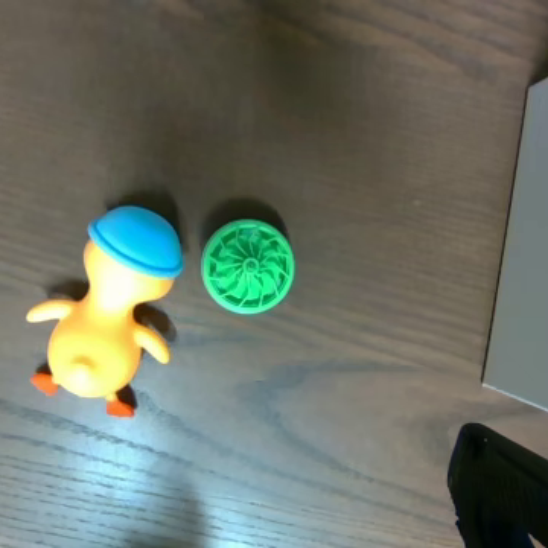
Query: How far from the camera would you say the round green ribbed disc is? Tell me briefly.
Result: Roughly 270 millimeters from the viewpoint.
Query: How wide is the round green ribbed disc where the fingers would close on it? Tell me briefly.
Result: Something like 51 millimeters.
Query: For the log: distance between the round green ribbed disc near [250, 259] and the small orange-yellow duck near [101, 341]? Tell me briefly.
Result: 90 millimeters
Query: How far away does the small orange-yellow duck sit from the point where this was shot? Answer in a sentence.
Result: That's 254 millimeters.
